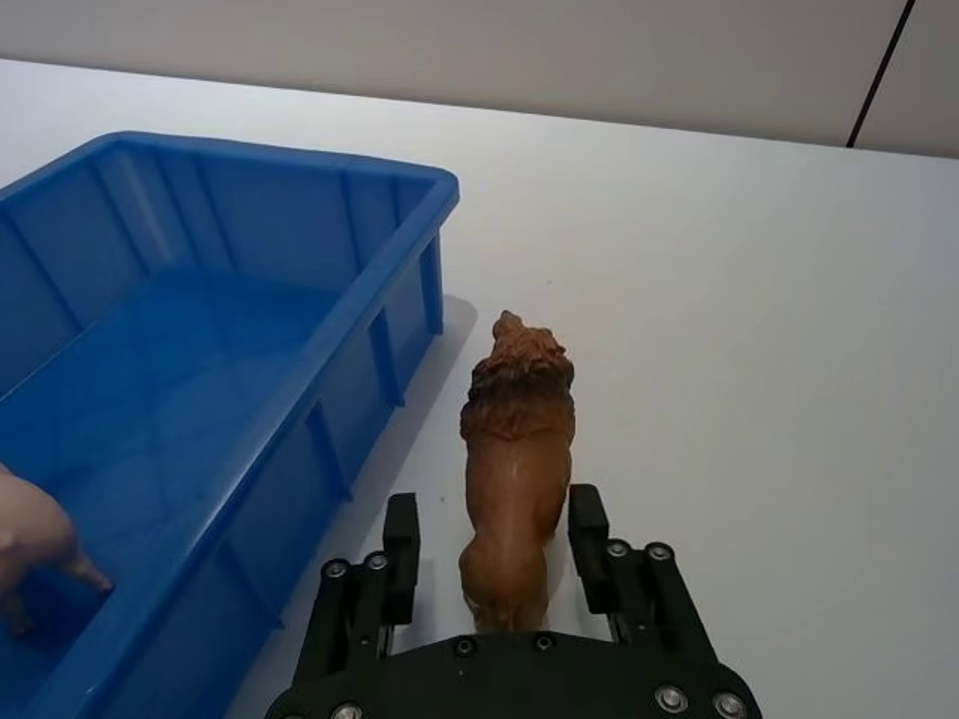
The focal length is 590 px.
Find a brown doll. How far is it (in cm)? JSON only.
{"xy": [513, 448], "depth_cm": 16.8}
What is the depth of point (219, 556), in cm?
14.1
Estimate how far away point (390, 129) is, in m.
0.450
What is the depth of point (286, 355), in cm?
26.9
